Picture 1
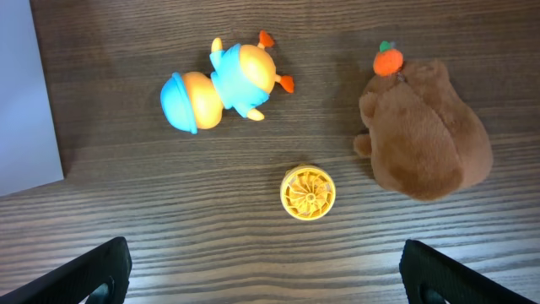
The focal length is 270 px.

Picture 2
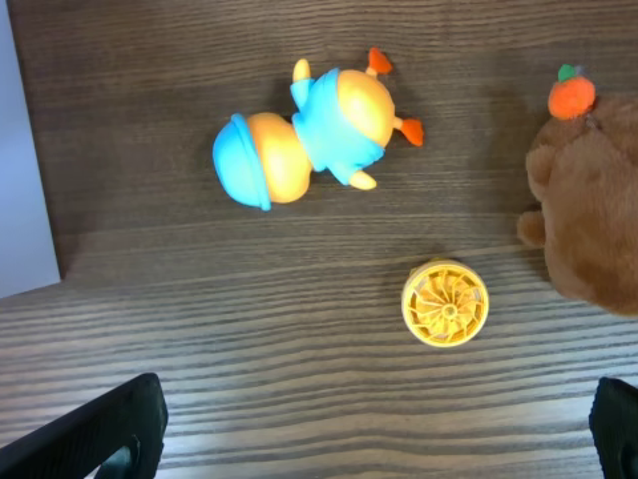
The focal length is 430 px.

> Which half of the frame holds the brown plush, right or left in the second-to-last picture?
right
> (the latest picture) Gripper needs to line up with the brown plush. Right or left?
right
